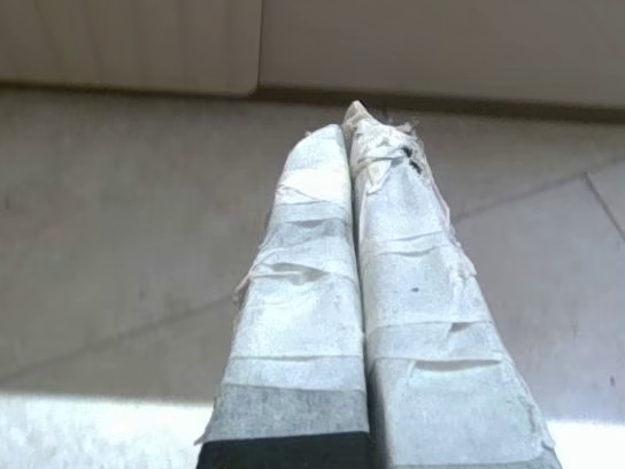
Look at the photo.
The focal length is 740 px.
distance from camera to the spot at <572, 425>?

about 29.6 inches

Checking: how far is the spot at <255, 161> from my camera right now?

about 33.2 inches

What's the distance between the spot at <222, 317> and the spot at <161, 207>?

about 5.6 inches

What depth would a depth sensor at the camera report for the spot at <222, 317>?

about 30.1 inches

What is the Euclidean distance between the spot at <572, 425> and the spot at <245, 210>?

about 15.8 inches

The spot at <255, 161> and the spot at <5, 40>: distance?

about 11.7 inches

Tell me the distance from the camera to the spot at <245, 210>.

about 32.1 inches

